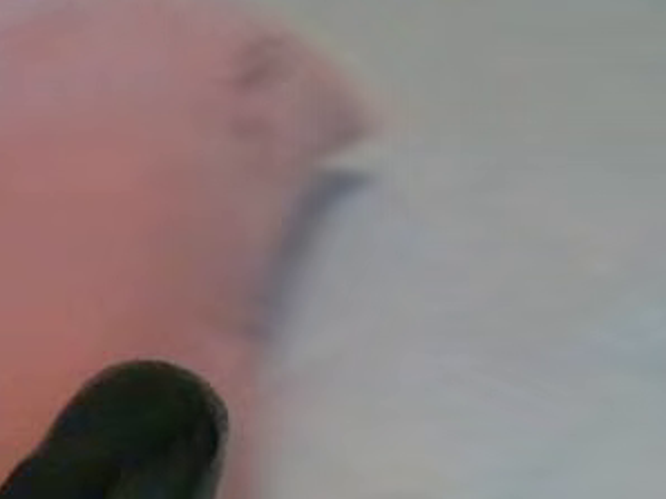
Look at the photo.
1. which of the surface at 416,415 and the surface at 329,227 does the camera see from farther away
The surface at 329,227, I'd say.
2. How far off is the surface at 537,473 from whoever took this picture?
Roughly 338 millimetres from the viewpoint.
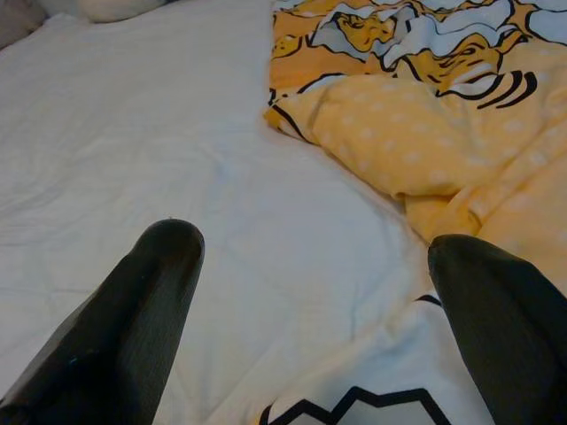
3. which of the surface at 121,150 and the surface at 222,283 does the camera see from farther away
The surface at 121,150, I'd say.
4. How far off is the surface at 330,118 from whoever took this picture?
Roughly 344 millimetres from the viewpoint.
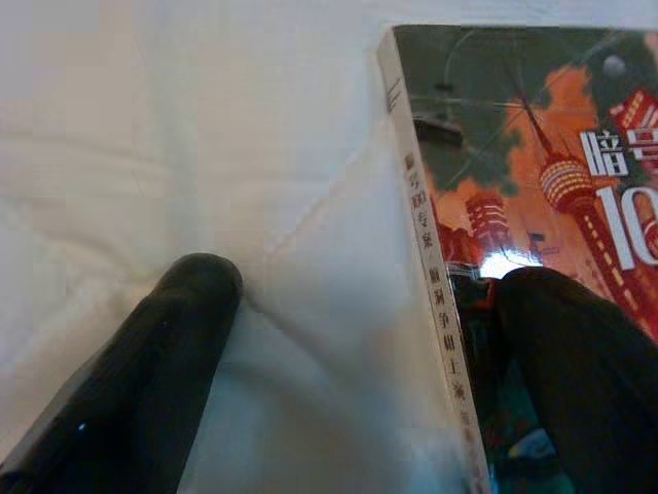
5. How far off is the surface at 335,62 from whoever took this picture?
Roughly 125 millimetres from the viewpoint.
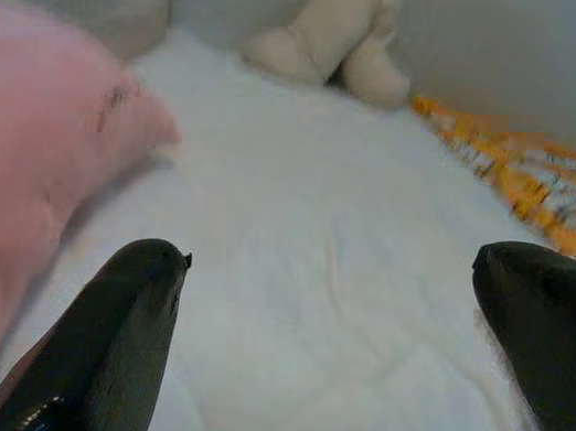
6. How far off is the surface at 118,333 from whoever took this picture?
Roughly 66 millimetres from the viewpoint.
